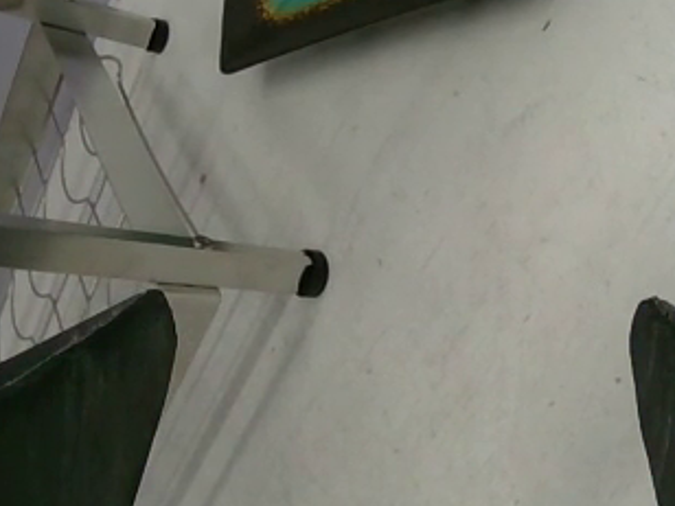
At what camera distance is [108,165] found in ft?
1.45

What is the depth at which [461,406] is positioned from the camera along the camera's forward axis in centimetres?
33.4

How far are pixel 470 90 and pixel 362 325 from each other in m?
0.12

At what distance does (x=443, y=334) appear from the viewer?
1.134 feet

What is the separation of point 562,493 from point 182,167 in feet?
1.12

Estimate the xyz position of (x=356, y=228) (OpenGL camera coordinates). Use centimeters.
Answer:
(0.9, 1.1, -39.9)

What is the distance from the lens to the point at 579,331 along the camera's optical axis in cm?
29.0

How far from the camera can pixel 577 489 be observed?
285mm

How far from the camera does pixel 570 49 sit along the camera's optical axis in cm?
30.6

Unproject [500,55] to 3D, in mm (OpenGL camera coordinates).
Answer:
(65, 78, -334)

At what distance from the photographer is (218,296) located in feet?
1.29

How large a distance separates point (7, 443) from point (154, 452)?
457 mm

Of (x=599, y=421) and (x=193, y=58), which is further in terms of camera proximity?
(x=193, y=58)

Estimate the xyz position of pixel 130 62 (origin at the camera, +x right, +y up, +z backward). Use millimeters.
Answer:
(-147, 138, -633)

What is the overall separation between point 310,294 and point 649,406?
288mm

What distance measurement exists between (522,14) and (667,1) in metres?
0.07

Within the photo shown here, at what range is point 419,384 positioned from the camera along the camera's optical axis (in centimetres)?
35.4

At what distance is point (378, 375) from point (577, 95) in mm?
150

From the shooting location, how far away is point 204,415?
1.622ft

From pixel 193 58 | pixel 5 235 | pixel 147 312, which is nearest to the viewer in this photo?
pixel 147 312

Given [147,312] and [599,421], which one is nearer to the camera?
[147,312]

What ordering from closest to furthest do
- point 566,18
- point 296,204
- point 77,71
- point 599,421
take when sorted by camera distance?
point 599,421 < point 566,18 < point 296,204 < point 77,71

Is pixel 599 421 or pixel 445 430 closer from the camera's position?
pixel 599 421
